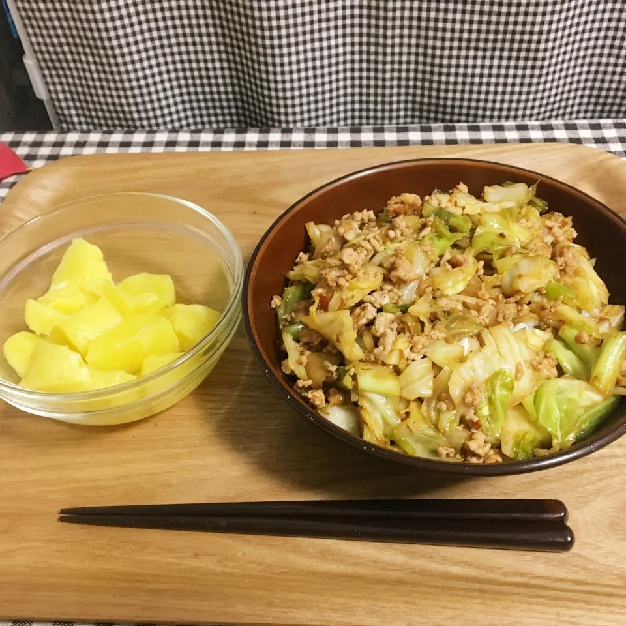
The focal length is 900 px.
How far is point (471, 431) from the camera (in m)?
0.38
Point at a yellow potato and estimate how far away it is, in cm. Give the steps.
Pixel: (65, 372)
Opposite edges: (29, 365), (133, 379)
Size in pixels = √((133 − 29)² + (379 − 365)²) = 105 px
Real size ≈ 4.8 cm
Depth = focal length × real size / size in pixels = 900 × 4.8 / 105 = 41.1 cm
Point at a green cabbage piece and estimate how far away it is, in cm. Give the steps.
Pixel: (500, 359)
Opposite edges: (449, 387), (551, 337)
Size in pixels = √((551 − 449)² + (387 − 337)²) = 114 px
Real size ≈ 4.9 cm
Depth = focal length × real size / size in pixels = 900 × 4.9 / 114 = 38.7 cm
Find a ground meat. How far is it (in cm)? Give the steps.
Pixel: (480, 450)
Opposite edges: (467, 441), (501, 462)
Size in pixels = √((501 − 467)² + (462 − 441)²) = 40 px
Real size ≈ 1.7 cm
Depth = focal length × real size / size in pixels = 900 × 1.7 / 40 = 38.2 cm
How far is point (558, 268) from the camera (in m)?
0.42
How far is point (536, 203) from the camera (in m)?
0.46
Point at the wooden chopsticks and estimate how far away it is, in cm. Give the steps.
Pixel: (356, 519)
Opposite edges: (59, 511), (571, 531)
Size in pixels = √((571 − 59)² + (531 − 511)²) = 512 px
Real size ≈ 21.9 cm
Depth = focal length × real size / size in pixels = 900 × 21.9 / 512 = 38.5 cm
